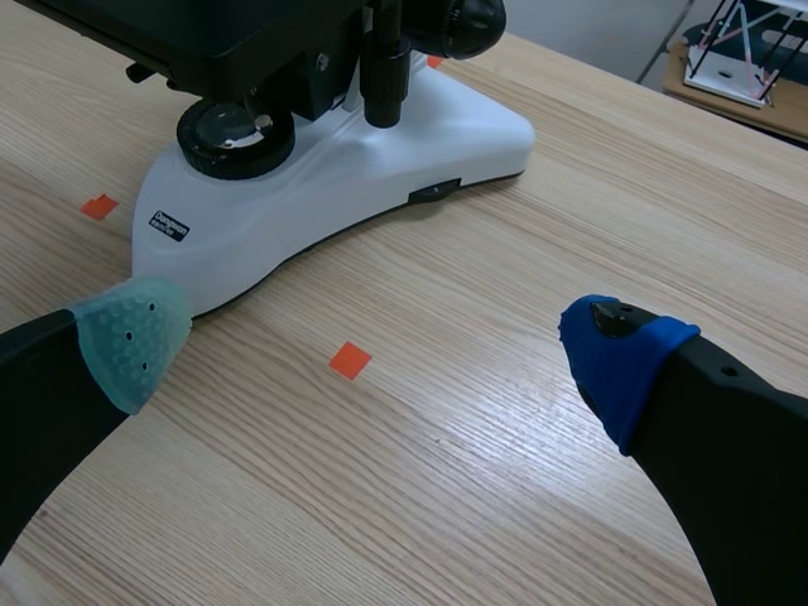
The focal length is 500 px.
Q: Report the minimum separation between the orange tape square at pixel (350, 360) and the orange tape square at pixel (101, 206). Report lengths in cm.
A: 19 cm.
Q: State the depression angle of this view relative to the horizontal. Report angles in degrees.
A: 59 degrees.
